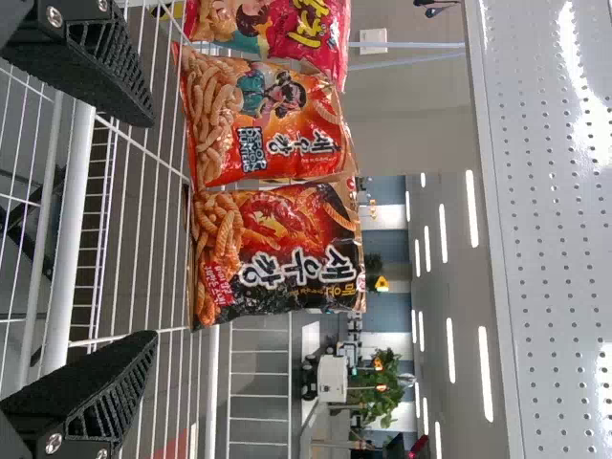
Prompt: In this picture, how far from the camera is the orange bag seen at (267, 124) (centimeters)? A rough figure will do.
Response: 45

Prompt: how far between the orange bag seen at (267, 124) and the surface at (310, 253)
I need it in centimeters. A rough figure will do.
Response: 16

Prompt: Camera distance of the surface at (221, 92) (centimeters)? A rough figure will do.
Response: 42

